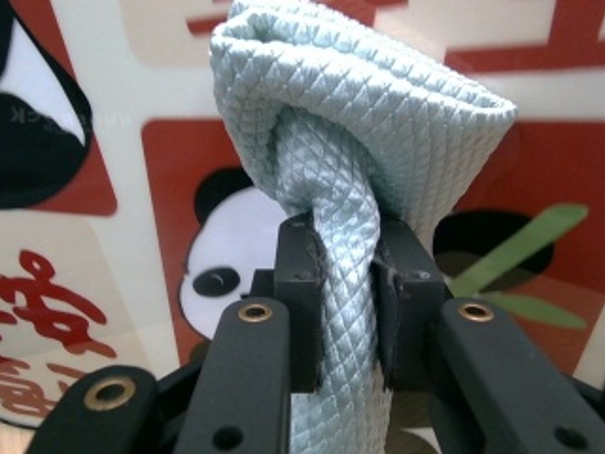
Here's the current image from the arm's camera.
Give the depth of the pale blue quilted cloth at <352, 122> relative to the camera.
A) 3.5 cm
B) 7.9 cm
C) 5.3 cm
B) 7.9 cm
Pick the nearer of point <401, 129> and point <67, 127>.
A) point <401, 129>
B) point <67, 127>
A) point <401, 129>
Quick one: point <220, 218> or point <511, 152>, which is farther out from the camera?
A) point <220, 218>
B) point <511, 152>
A) point <220, 218>
Between point <220, 218> and point <195, 218>, what's the distance? In centimeters, please.
0.8 cm
